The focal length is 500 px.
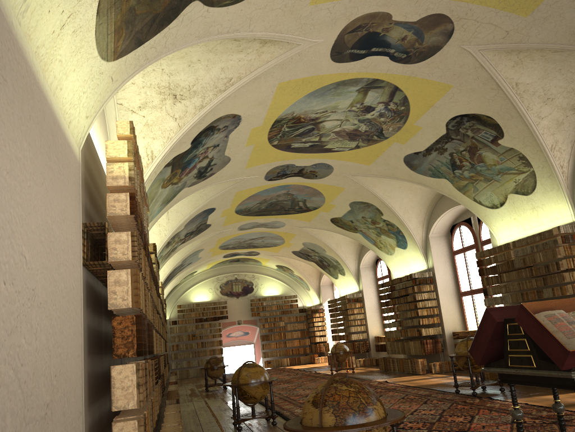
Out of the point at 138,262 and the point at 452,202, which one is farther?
the point at 452,202

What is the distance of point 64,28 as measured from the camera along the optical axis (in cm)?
429

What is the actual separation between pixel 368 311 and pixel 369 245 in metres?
5.15

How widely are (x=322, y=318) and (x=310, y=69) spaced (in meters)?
25.7

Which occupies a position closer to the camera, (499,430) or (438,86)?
(499,430)

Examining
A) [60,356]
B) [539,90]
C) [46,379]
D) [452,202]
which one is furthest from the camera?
[452,202]

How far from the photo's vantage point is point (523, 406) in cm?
1003

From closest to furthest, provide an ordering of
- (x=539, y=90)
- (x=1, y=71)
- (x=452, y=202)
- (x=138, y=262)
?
1. (x=1, y=71)
2. (x=138, y=262)
3. (x=539, y=90)
4. (x=452, y=202)

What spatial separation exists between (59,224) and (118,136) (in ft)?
7.35

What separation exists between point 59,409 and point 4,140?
227 cm

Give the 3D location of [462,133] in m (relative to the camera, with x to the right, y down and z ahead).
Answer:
(4.73, -2.50, 13.42)

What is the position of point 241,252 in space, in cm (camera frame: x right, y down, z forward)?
(-296, 168, 3177)

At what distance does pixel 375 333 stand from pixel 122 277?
22558 millimetres

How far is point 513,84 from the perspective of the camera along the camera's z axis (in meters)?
11.2

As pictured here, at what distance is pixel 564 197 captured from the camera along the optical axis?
42.0 feet

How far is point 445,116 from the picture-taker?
1299 cm

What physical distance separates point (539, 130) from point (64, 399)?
11835 mm

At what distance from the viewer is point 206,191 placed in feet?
55.4

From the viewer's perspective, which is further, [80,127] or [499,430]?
[499,430]

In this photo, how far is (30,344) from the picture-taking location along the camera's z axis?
3332 mm

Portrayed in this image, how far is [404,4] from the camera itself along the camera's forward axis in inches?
354

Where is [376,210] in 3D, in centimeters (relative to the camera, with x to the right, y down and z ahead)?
(361, -62, 2019)

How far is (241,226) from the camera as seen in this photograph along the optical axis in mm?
24568
